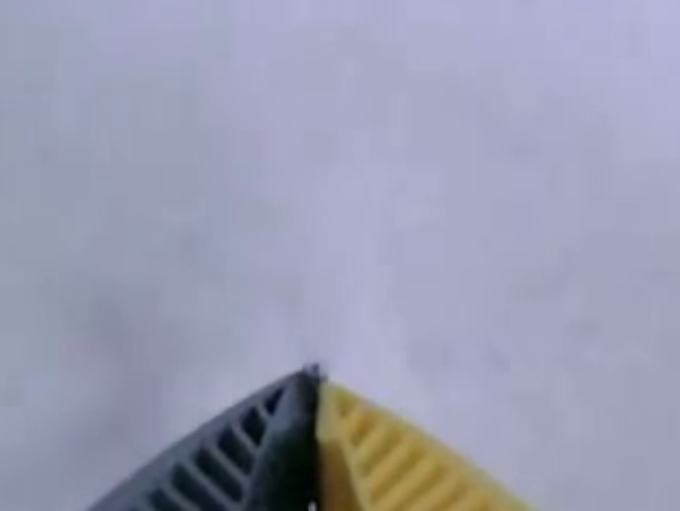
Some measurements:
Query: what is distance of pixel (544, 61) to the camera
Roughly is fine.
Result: 5 in
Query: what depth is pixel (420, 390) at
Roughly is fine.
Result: 5 in
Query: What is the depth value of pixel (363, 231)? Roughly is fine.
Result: 5 in
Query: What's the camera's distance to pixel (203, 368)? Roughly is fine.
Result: 5 in
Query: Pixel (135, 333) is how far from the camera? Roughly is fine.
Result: 5 in
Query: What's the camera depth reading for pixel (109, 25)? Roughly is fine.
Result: 5 in
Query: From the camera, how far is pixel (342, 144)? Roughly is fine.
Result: 5 in
